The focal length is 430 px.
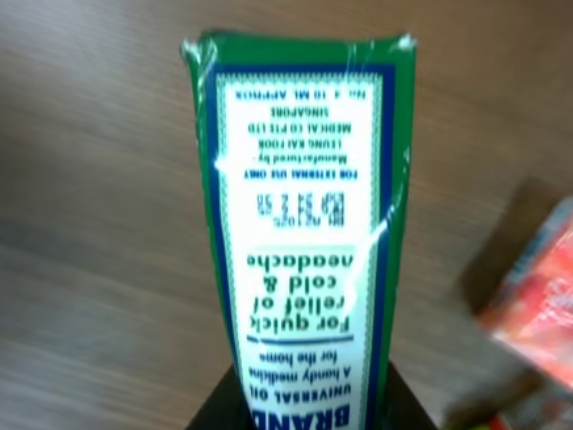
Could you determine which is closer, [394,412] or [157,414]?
[394,412]

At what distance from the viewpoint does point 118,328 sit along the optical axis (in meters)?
0.22

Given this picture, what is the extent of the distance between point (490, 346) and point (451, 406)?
0.04 m

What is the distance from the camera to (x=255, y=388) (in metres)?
0.07

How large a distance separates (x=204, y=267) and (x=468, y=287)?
131mm

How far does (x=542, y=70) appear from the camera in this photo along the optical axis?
0.19 meters

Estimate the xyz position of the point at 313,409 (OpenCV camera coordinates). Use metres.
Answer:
(0.004, 0.031, 0.067)

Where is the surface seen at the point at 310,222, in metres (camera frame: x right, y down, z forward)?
(0.004, 0.001, 0.062)

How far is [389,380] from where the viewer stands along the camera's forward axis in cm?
7.8

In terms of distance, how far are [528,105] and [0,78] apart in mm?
250

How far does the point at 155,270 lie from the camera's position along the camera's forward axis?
0.22 metres

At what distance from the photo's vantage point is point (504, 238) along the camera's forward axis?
0.20 metres

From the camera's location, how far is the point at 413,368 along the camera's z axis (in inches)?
8.37

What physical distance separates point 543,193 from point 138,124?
19.8cm

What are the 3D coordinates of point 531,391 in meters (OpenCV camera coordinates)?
(0.127, 0.091, 0.210)

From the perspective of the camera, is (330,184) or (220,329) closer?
(330,184)

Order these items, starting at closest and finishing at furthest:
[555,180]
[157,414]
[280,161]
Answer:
[280,161] < [555,180] < [157,414]

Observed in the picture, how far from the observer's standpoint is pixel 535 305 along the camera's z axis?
0.589ft

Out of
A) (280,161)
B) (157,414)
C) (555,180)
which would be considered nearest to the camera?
(280,161)

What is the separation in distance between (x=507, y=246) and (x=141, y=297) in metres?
0.18

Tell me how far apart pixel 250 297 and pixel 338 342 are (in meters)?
0.01

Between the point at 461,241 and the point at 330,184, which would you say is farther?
the point at 461,241

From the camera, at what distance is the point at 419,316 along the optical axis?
209 mm
